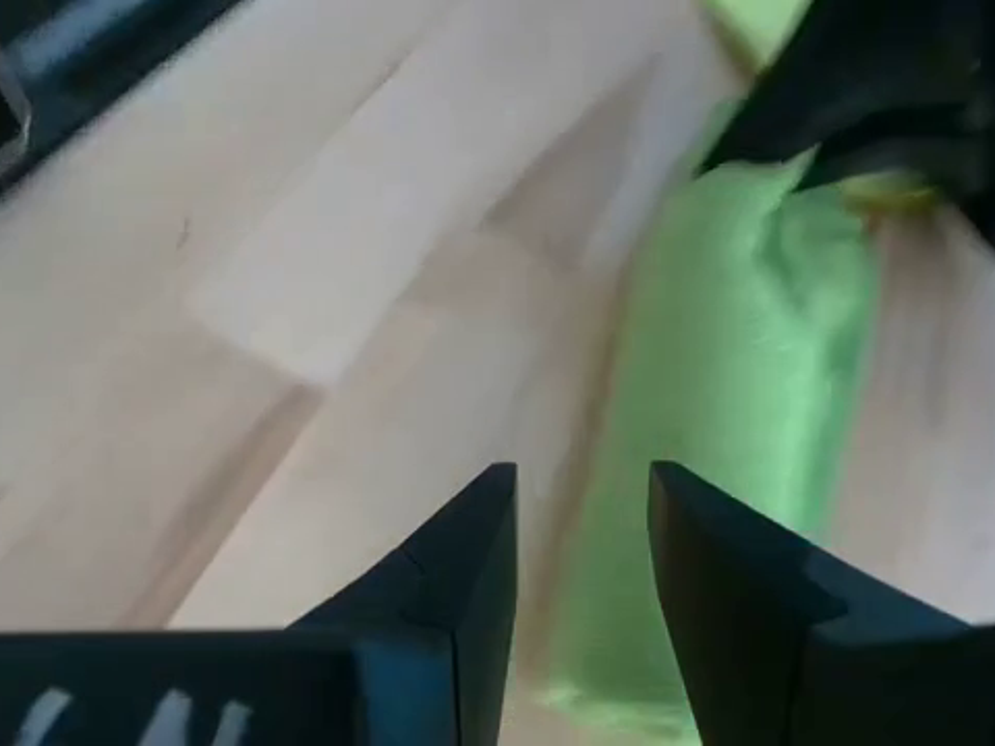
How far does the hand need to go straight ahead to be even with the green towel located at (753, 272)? 8.9cm
